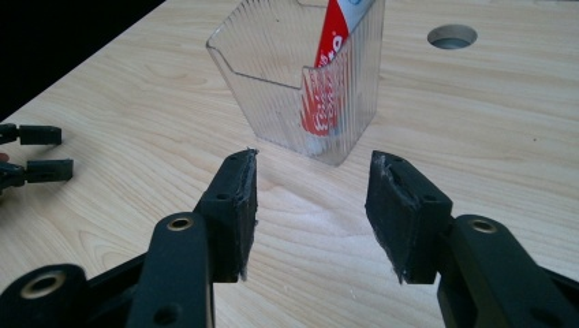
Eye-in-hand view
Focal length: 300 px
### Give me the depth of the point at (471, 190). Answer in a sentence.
From where the picture was taken, the point at (471, 190) is about 218 millimetres away.

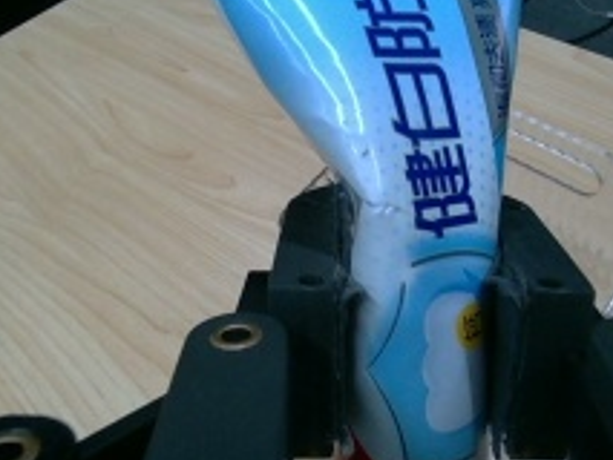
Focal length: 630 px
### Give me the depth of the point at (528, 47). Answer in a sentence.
From where the picture was taken, the point at (528, 47) is about 434 millimetres away.

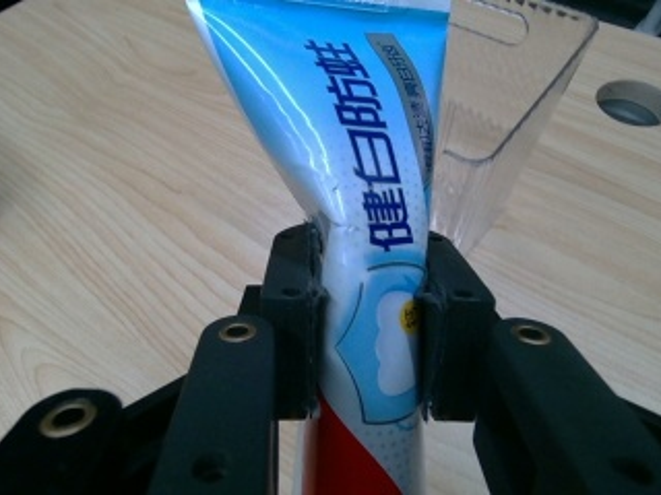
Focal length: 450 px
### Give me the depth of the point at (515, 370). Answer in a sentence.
From where the picture was taken, the point at (515, 370) is about 65 millimetres away.

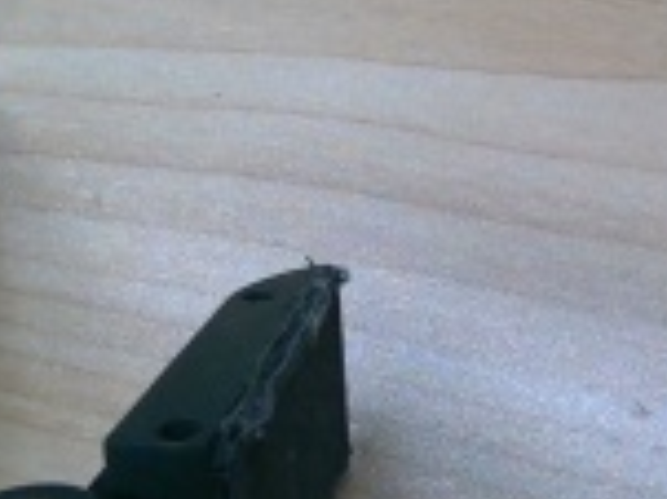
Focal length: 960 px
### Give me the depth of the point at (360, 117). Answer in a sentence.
From where the picture was taken, the point at (360, 117) is about 134 millimetres away.

